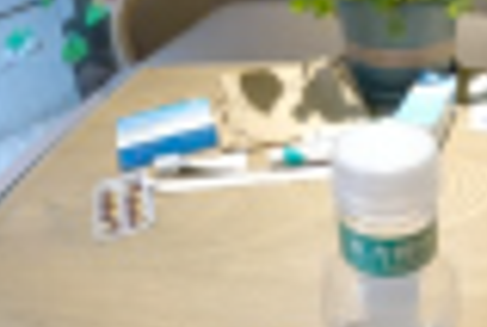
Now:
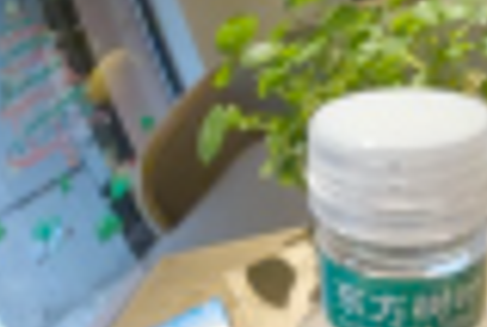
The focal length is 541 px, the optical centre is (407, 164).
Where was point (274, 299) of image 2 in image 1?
[260, 104]
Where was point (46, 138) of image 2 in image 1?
out of view
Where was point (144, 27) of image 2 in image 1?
out of view
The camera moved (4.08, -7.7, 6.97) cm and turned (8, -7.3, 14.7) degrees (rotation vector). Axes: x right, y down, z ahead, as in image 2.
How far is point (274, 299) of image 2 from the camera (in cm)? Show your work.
Match in image 1: (260, 104)
Lens distortion: too large to triangulate
Depth ≈ 47.6 cm
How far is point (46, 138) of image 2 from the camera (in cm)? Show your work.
Match in image 1: out of view, so can't triangulate
Depth ≈ 116.3 cm
